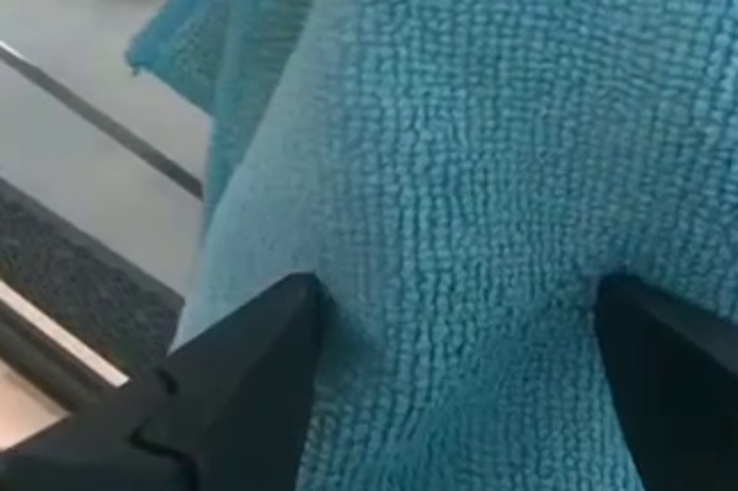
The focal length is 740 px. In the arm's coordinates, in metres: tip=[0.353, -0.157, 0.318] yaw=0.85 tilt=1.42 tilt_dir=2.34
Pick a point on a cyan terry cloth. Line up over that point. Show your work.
Cyan terry cloth: at (485, 35)
Spot straight below the gripper: (461, 298)
Offset right in the picture ≈ -0.017 m (measured parallel to the ground, though from here the point appears right of the landing spot)
Offset up in the picture ≈ 0.005 m
Picture right, in the arm's axes = (cos(yaw), sin(yaw)) = (cos(0.85), sin(0.85)) = (0.660, 0.751)
Picture up, in the arm's axes = (-sin(yaw), cos(yaw)) = (-0.751, 0.660)
Move = offset right * picture right + offset up * picture up = -0.017 * (0.660, 0.751) + 0.005 * (-0.751, 0.660) = (-0.015, -0.009) m
New position = tip + move = (0.353, -0.157) + (-0.015, -0.009) = (0.338, -0.166) m
Distance to move = sqrt((-0.015)^2 + (-0.009)^2) = 0.017 m
Already lined up (within 0.02 m)? 0.017 < 0.02, so yes
